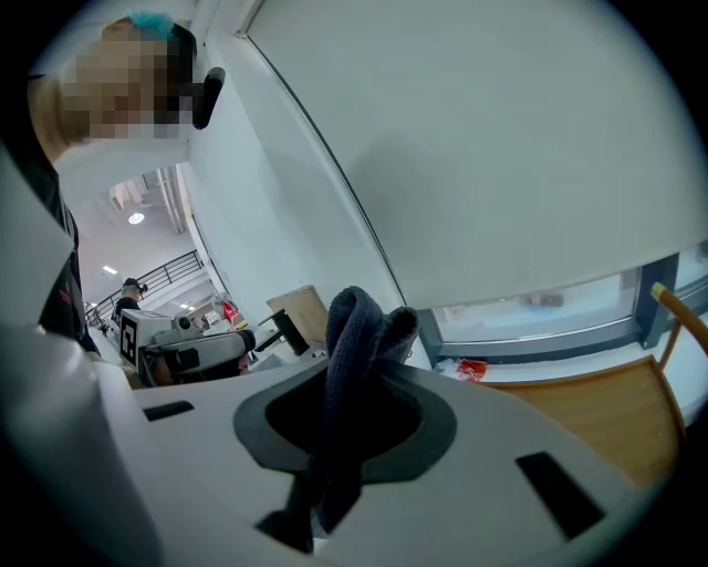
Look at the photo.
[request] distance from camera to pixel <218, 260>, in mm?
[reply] 1524 millimeters
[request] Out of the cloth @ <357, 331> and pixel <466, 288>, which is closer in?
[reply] the cloth @ <357, 331>
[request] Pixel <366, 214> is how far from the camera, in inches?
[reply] 19.9 inches
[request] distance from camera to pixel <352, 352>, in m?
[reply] 0.081 meters
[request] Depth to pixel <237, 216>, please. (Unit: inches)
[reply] 31.8 inches
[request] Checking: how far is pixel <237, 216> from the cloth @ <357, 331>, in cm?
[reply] 105.3 centimeters
